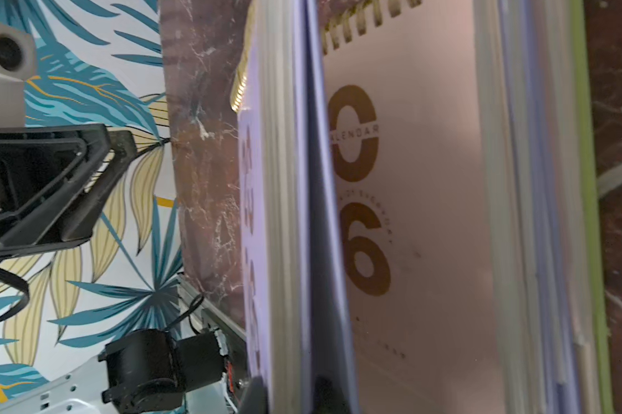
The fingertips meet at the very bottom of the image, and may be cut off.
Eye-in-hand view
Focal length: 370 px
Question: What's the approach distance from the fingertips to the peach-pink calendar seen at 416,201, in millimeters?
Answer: 48mm

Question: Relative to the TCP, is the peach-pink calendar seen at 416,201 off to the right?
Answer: yes

